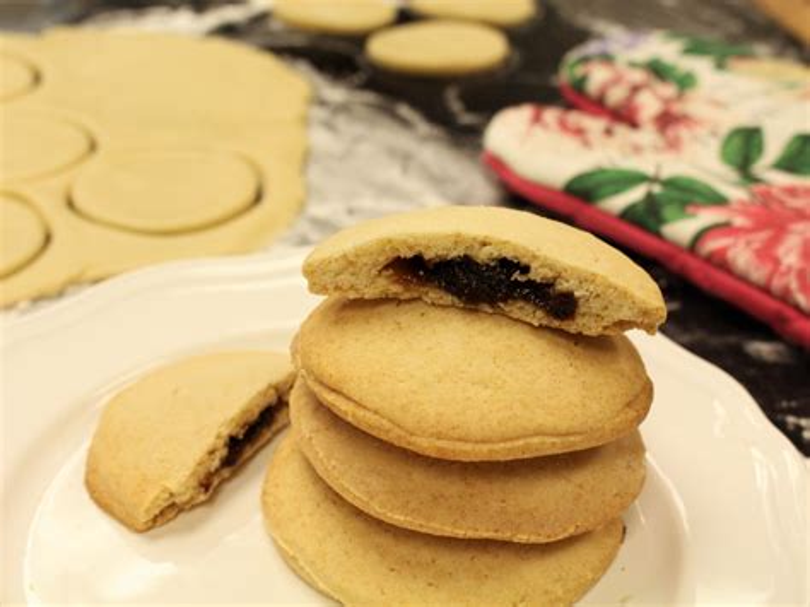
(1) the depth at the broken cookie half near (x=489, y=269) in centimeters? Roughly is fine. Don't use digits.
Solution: twenty-seven centimetres
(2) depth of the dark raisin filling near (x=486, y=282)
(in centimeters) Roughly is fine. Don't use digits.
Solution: twenty-seven centimetres
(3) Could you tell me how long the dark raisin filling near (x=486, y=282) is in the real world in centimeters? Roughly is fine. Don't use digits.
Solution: four centimetres
